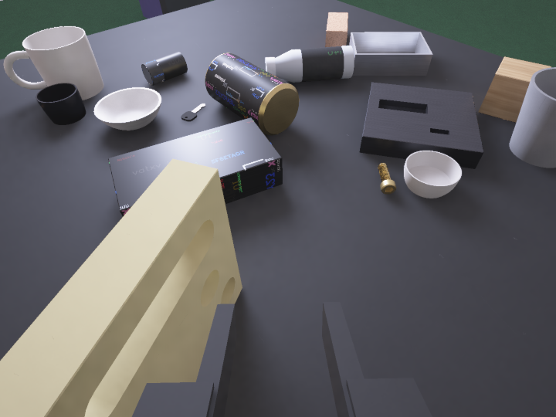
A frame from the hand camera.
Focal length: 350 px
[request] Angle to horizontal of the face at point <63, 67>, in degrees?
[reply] 88
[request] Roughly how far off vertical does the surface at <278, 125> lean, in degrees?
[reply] 0
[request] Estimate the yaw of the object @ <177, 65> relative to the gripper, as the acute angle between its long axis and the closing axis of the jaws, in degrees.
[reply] 40
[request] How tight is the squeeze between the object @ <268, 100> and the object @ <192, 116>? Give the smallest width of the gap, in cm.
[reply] 1.6
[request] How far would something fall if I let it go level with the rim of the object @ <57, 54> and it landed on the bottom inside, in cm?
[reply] 7.6
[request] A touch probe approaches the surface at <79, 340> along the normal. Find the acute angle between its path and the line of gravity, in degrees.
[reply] 0
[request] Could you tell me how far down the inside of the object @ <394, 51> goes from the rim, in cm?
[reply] 3.1
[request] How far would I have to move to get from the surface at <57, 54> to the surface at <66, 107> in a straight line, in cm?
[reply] 7.4
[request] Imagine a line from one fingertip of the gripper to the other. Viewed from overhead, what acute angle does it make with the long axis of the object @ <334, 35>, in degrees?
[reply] 81
